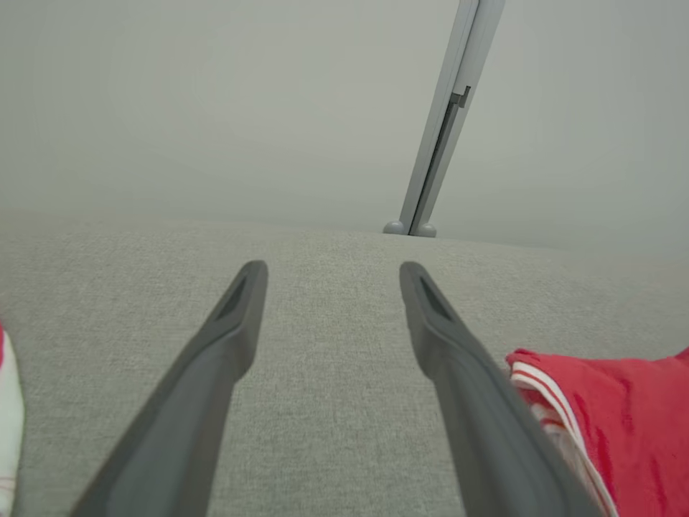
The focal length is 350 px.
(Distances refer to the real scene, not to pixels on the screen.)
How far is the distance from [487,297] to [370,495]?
19.9 cm

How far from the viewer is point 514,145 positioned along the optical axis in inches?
25.34

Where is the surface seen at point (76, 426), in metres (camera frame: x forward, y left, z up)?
(0.167, 0.129, -0.081)

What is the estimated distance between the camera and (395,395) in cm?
21.0

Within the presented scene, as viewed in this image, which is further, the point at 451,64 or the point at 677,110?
the point at 677,110

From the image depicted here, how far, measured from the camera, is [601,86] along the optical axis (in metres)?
0.595

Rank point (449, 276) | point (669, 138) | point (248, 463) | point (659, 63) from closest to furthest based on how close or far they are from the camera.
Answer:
point (248, 463) → point (449, 276) → point (659, 63) → point (669, 138)

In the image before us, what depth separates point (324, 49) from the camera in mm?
525

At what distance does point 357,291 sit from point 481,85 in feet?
1.593

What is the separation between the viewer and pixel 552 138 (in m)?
0.642

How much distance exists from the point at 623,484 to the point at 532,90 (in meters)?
0.604

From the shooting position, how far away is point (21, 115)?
1.732 ft

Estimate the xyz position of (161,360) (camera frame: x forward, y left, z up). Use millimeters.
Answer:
(205, 106, -59)

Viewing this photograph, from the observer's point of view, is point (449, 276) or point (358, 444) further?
point (449, 276)

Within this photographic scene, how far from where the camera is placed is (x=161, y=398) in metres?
0.066

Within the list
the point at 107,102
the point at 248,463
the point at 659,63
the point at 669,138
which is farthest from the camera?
the point at 669,138

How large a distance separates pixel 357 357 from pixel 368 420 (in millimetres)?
43

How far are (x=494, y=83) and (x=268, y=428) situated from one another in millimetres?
623

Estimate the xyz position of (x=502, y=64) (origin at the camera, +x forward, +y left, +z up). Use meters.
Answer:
(0.564, -0.260, 0.319)

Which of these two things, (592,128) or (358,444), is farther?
(592,128)

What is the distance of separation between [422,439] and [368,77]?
53.1 centimetres

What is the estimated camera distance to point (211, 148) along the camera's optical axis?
589 mm

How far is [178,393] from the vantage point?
6.8 cm
